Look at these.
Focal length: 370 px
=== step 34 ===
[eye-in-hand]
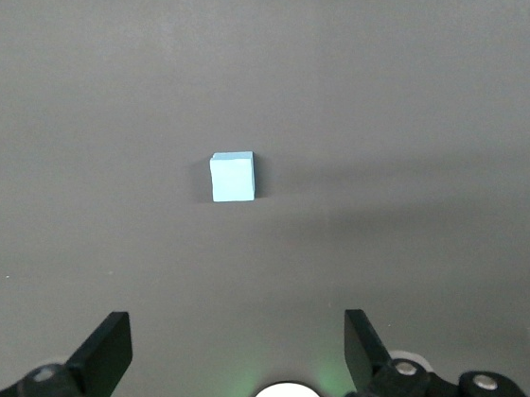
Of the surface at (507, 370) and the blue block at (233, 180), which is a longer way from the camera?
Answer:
The surface at (507, 370), it's more distant.
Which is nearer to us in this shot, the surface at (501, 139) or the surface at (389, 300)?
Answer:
Going with the surface at (501, 139).
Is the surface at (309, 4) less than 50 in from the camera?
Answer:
Yes
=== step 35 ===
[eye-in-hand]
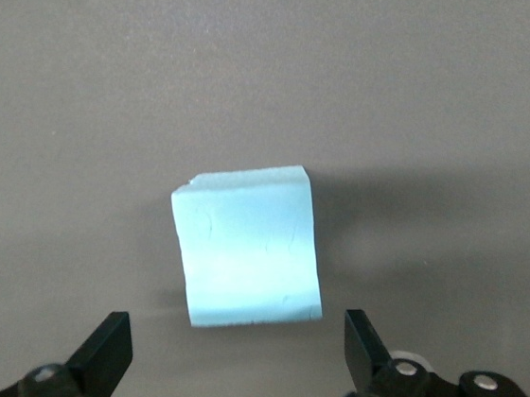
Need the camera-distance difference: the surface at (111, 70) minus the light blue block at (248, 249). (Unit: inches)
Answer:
The surface at (111, 70) is 1.8 in farther back.
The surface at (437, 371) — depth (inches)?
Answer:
That's 8.9 in.
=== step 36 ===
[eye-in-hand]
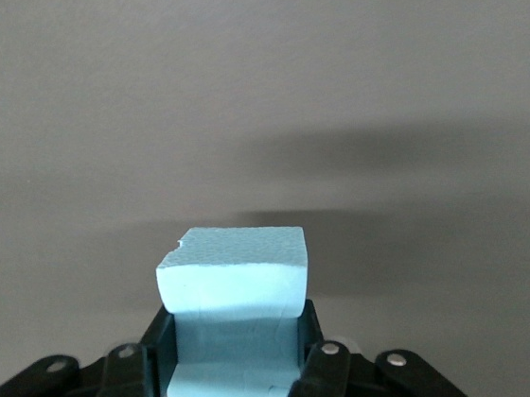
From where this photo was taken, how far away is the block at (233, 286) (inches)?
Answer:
5.5 in.
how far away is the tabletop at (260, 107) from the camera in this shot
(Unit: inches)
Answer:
The depth is 9.2 in.
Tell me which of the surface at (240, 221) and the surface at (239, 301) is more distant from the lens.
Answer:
The surface at (240, 221), I'd say.
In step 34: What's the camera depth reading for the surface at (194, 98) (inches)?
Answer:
Maybe 21.6 in.
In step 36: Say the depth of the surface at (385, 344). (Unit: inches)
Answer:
The camera is 11.3 in from the surface at (385, 344).
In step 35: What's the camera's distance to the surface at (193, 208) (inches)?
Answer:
The depth is 6.0 in.
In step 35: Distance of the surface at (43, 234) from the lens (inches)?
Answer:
That's 8.7 in.
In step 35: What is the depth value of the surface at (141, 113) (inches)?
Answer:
Looks like 8.0 in.
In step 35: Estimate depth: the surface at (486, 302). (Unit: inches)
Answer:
Estimated at 8.5 in.
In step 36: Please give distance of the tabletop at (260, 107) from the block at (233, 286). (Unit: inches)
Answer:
I'd say 5.2 in.
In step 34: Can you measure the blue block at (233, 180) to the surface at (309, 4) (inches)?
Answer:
Approximately 10.5 in.
